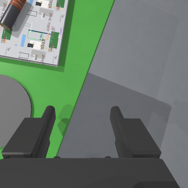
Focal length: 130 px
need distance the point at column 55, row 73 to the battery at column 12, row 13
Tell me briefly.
Around 0.091 m, point to point.
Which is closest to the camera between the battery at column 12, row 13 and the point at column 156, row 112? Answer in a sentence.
The closer one is the battery at column 12, row 13.
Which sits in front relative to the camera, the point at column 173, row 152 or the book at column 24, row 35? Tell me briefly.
Looks like the book at column 24, row 35.
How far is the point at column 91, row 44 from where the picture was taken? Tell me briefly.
Looks like 0.199 m.
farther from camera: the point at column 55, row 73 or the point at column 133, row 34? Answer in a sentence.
My answer is the point at column 133, row 34.
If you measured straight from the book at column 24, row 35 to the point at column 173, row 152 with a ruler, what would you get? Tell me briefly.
~1.097 m
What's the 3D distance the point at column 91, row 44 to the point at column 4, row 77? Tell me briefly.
About 0.133 m, straight-line.
